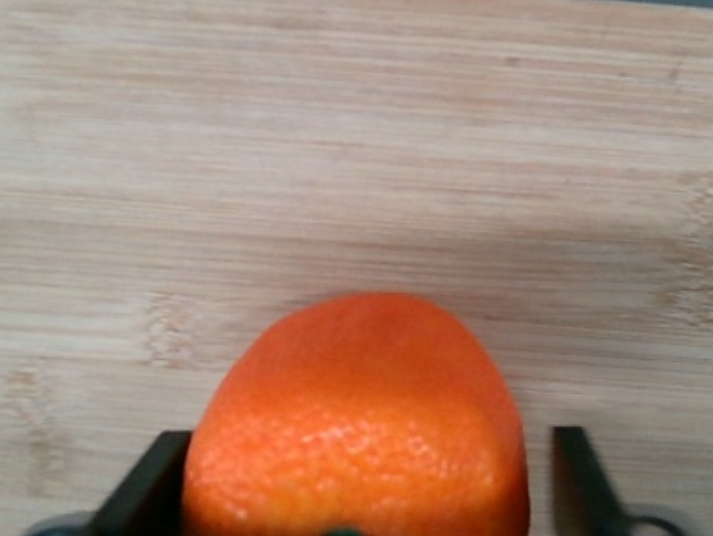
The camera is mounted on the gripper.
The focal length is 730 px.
what's the real distance the orange at (357, 478) to point (321, 195)
[mm] Digits only.
69
Can you estimate how far point (87, 385) is from point (55, 442) in mm? Digits only.
18
Would the orange at (357, 478) be more than 60 mm from the camera in this shot?
Yep
Let me check the distance from point (298, 257) to point (681, 357). [mm] Digits only.
93
So how far away from us is point (681, 357) in this picture in mm? Digits only.
168
Estimate how far from the lens point (193, 161) is. [mm] Digits only.
169
Point (87, 385): less than 90 mm from camera?
Nope
